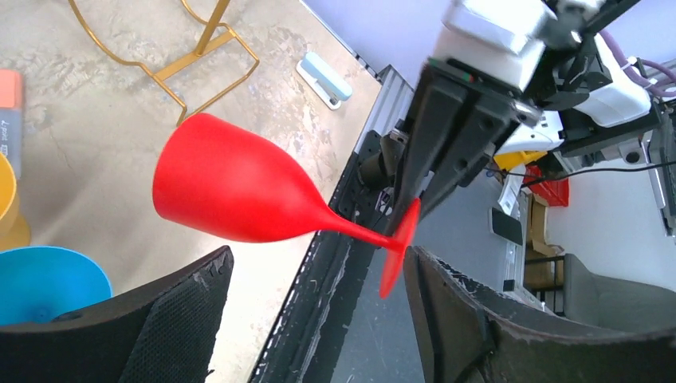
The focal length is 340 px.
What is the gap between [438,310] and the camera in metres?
0.114

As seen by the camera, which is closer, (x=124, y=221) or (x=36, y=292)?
(x=36, y=292)

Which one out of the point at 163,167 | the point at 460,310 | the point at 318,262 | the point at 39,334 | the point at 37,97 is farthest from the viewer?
the point at 318,262

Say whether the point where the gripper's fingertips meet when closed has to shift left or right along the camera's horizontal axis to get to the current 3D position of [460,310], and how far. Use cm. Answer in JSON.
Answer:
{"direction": "right", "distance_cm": 4.0}

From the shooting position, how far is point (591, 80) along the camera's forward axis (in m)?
0.294

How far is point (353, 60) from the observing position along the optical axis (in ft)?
2.353

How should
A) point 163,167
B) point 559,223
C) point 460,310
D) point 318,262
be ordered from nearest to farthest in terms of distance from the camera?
1. point 460,310
2. point 163,167
3. point 318,262
4. point 559,223

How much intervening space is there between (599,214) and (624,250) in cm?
34.1

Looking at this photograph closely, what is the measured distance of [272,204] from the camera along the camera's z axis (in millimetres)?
216

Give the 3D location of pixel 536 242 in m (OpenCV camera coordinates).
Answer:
(1.431, 0.356, 2.523)

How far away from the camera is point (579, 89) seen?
11.46 inches

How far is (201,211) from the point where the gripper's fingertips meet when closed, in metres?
0.111

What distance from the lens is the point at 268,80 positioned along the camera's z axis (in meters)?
0.569

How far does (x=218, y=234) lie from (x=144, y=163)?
254 millimetres

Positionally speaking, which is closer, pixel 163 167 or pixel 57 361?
pixel 57 361

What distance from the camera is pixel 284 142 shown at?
1.826 feet

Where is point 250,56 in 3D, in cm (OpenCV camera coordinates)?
(-15.2, -22.7, 56.0)

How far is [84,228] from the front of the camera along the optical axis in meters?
0.367

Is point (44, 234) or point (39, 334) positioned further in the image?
point (44, 234)

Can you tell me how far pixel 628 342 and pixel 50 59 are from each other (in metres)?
0.536

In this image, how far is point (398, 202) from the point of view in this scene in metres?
0.252

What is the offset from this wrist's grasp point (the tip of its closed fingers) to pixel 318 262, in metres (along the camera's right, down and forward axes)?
(-0.030, 0.079, 0.385)

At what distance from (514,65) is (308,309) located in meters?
0.417

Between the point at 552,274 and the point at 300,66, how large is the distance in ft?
7.434

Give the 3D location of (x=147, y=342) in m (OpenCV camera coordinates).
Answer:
(-0.047, 0.036, 0.082)

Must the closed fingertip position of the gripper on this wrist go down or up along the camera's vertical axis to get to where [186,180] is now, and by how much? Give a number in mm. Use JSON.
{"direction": "up", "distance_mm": 34}

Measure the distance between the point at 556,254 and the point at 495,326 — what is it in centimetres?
276.8
